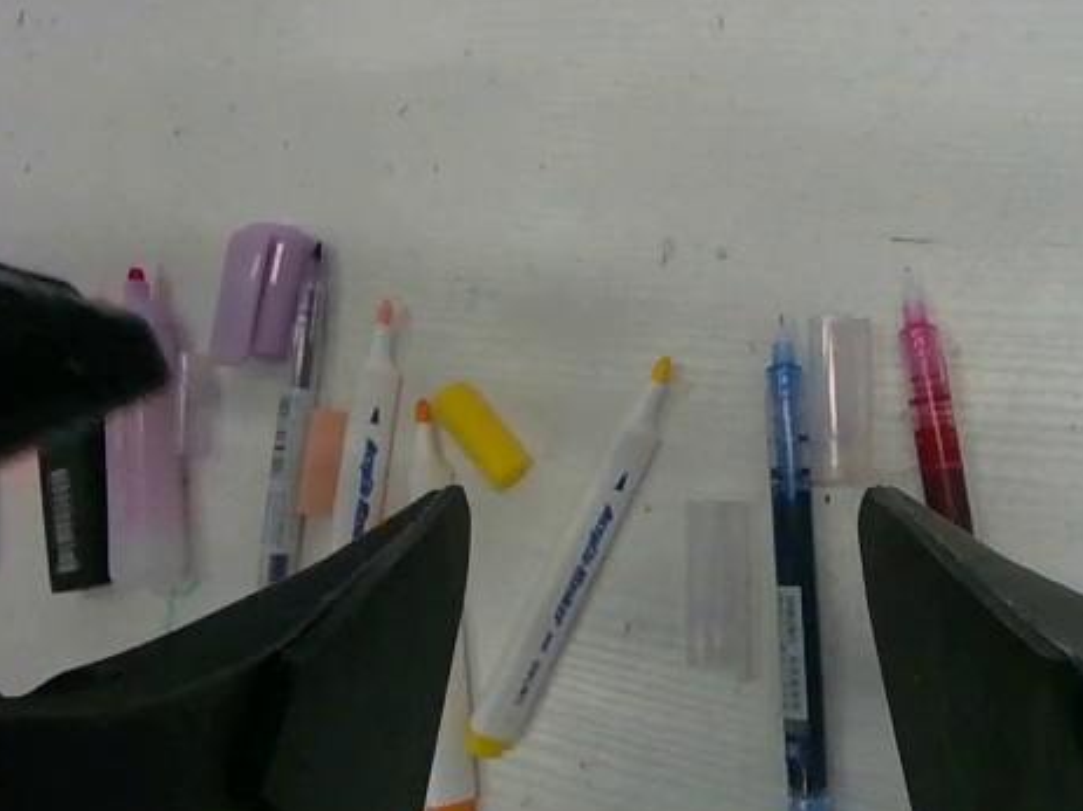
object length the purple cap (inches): 1.6
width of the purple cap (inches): 0.9
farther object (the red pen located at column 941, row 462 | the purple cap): purple cap
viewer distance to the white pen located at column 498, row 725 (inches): 9.2
